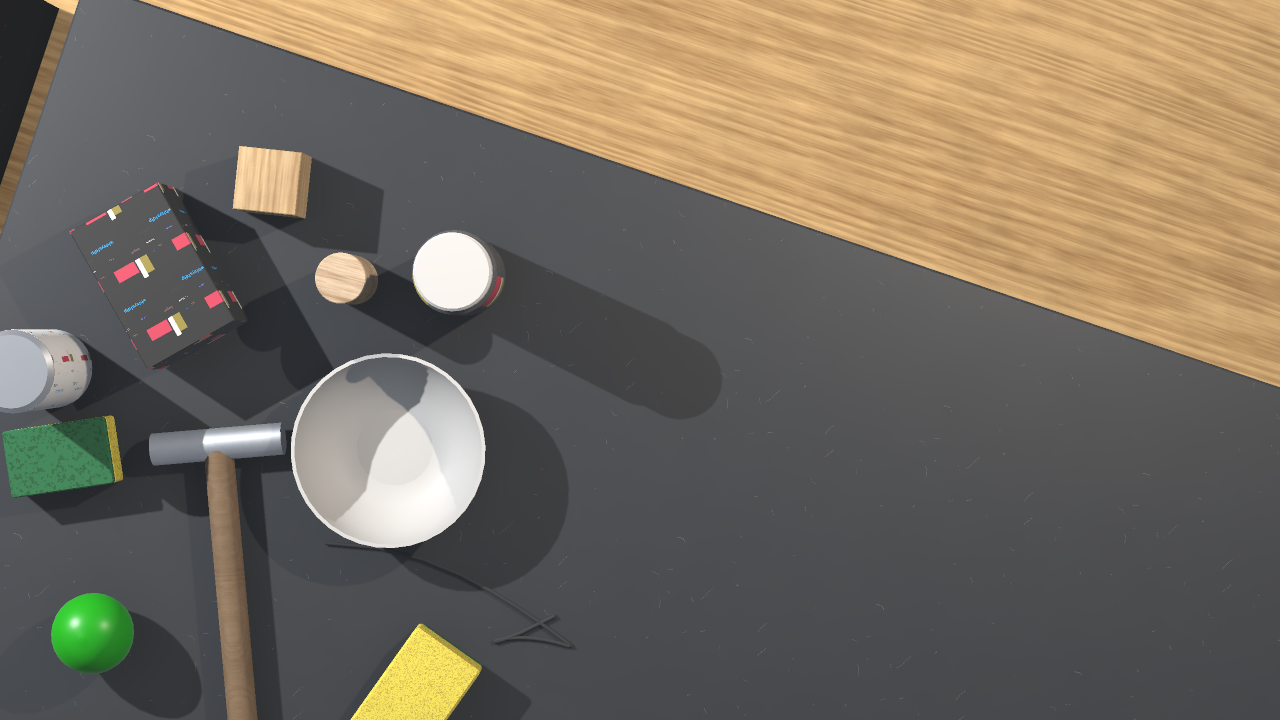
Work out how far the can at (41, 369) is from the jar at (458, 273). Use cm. 34 cm.
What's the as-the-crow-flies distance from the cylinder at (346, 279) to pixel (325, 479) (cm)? 18 cm.
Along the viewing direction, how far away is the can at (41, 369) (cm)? 164 cm.
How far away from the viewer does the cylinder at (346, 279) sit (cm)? 169 cm.
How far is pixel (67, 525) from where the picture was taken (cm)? 177 cm.
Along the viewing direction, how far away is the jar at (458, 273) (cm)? 163 cm.
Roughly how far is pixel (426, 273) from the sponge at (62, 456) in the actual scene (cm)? 36 cm.
